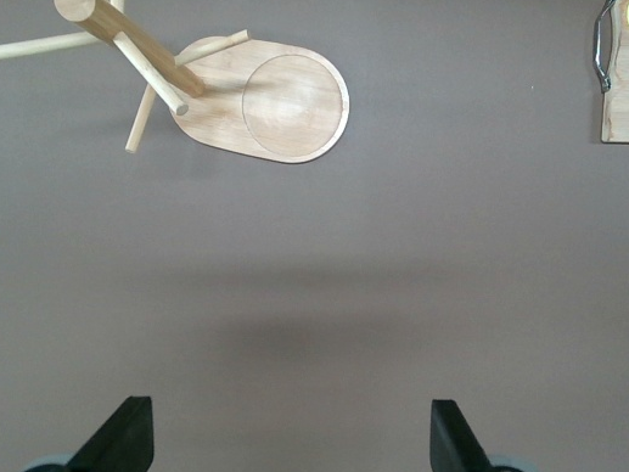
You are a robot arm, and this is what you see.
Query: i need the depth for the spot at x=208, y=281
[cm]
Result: About 59.6 cm.
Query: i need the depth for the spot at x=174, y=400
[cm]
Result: About 61.8 cm.
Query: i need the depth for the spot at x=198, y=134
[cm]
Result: About 56.7 cm.
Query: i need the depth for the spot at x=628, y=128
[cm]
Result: About 55.5 cm.
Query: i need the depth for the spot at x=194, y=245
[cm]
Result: About 59.0 cm.
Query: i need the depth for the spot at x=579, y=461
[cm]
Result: About 63.1 cm.
